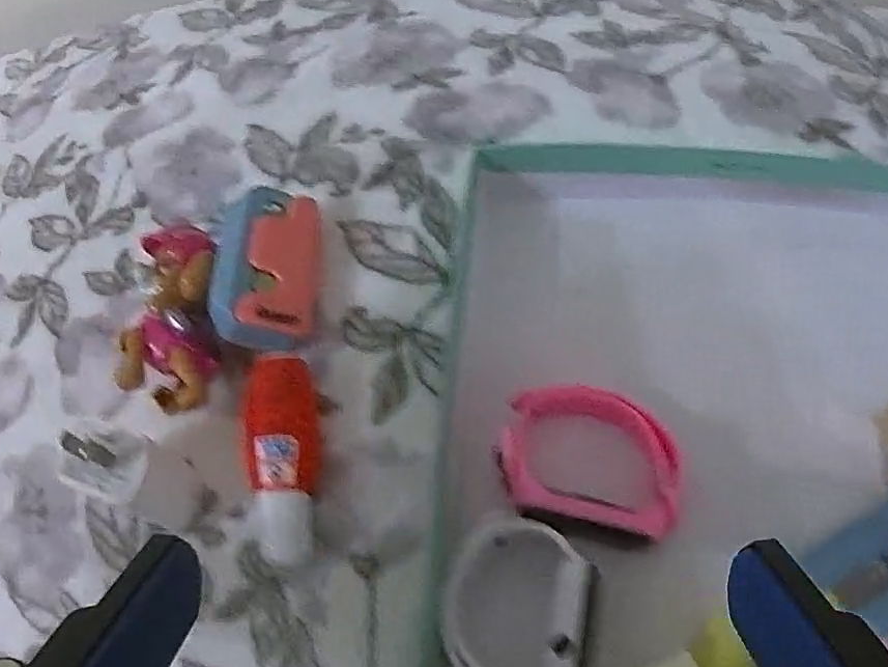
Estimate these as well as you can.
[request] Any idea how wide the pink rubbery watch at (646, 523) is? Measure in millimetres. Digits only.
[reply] 61
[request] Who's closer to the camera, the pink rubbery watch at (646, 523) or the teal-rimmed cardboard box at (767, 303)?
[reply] pink rubbery watch
